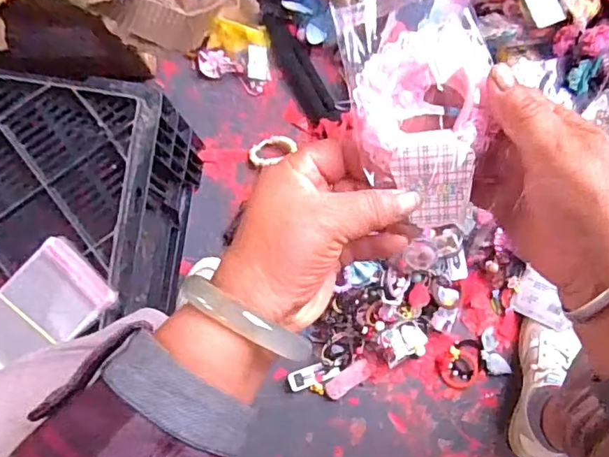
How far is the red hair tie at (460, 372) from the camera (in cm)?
76.6
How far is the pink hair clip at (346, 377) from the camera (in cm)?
76.2
